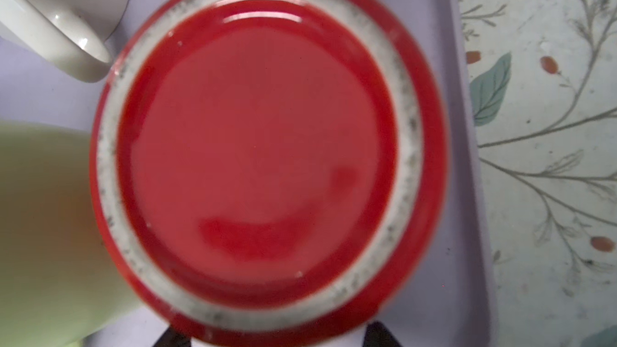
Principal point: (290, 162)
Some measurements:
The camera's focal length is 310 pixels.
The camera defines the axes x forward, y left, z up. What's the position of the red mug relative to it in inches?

(2.6, 0.1, 0.1)

